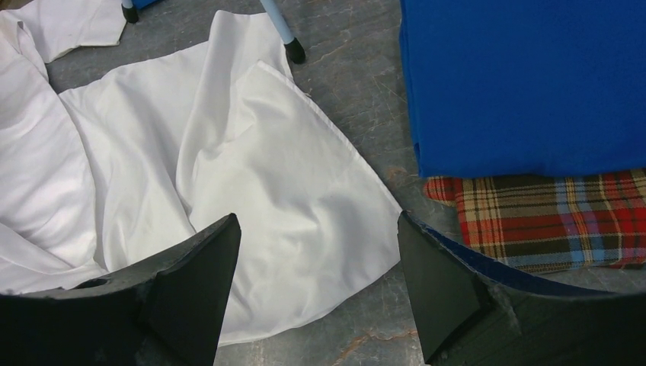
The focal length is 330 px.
Question: Where should a text box go to avoid covering the plaid cloth at column 548, row 224, left or right?
Answer: Left.

Question: Someone sees this photo reflected in a mirror. Which half, right or left, should they look at to find the part of the white cloth at column 212, row 142?
Answer: Right.

